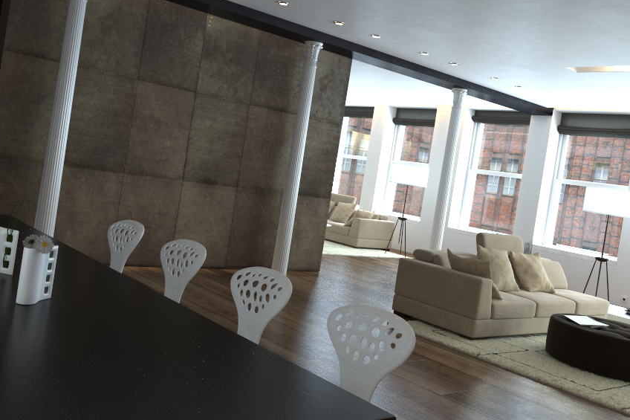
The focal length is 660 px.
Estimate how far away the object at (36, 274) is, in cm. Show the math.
Endpoints: (42, 234), (32, 304)
Real size ≈ 23.7 cm
Size in the image = √((42 - 32)² + (304 - 234)²) = 71 px
Distance = focal length · real size / size in the image = 660 · 23.7 / 71 = 220.3 cm
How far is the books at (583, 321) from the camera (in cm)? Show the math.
Endpoints: (564, 317), (608, 325)
Real size ≈ 38.8 cm
Size in the image = √((608 - 564)² + (325 - 317)²) = 45 px
Distance = focal length · real size / size in the image = 660 · 38.8 / 45 = 569.1 cm
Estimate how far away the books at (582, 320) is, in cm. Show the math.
Endpoints: (564, 316), (608, 325)
Real size ≈ 39.6 cm
Size in the image = √((608 - 564)² + (325 - 316)²) = 45 px
Distance = focal length · real size / size in the image = 660 · 39.6 / 45 = 580.8 cm
